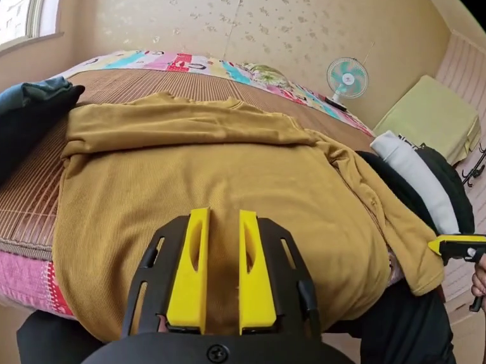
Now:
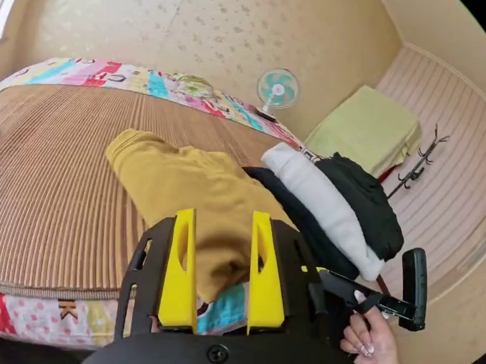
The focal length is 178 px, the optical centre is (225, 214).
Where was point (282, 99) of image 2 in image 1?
[352, 88]
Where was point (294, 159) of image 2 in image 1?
[401, 146]
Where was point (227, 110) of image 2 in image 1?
[305, 98]
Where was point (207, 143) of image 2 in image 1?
[308, 128]
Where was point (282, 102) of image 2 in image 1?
[353, 92]
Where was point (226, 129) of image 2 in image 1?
[314, 116]
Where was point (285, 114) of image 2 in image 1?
[355, 104]
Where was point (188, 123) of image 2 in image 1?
[284, 108]
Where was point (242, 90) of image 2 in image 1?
[311, 80]
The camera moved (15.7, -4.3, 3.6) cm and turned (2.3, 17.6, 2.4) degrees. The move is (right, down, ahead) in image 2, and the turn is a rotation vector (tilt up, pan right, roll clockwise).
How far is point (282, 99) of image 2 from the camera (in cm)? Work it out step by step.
Same point in image 1: (352, 88)
Lens distortion: too large to triangulate
Estimated depth ≈ 130.0 cm
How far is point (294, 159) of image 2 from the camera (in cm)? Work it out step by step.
Same point in image 1: (401, 146)
Lens distortion: too large to triangulate
Estimated depth ≈ 36.2 cm
